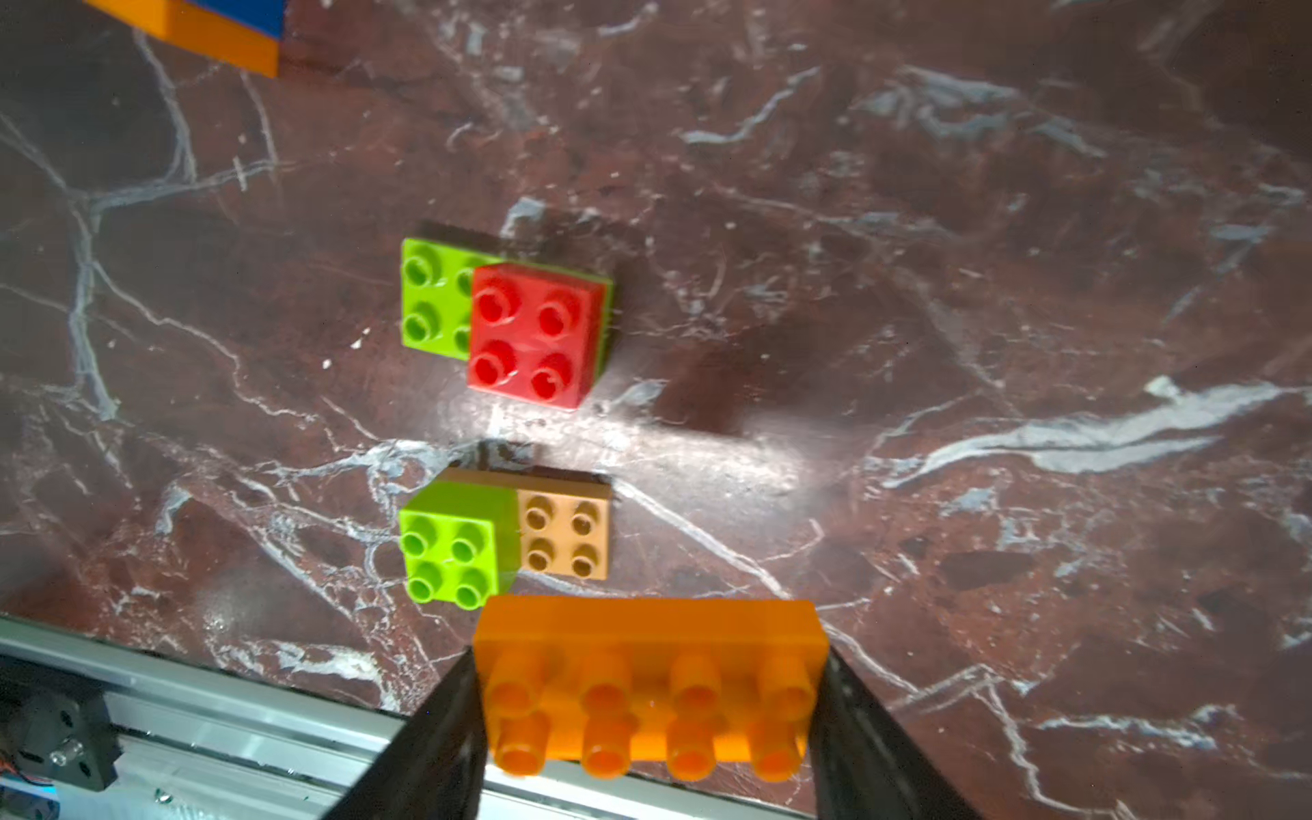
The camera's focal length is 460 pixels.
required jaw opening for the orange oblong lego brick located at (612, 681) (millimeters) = 29
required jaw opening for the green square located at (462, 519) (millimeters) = 37
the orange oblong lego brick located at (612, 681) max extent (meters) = 0.059
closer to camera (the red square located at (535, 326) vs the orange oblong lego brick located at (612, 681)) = orange oblong lego brick
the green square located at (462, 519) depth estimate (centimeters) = 14.5
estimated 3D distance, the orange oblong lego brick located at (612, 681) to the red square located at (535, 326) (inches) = 3.0
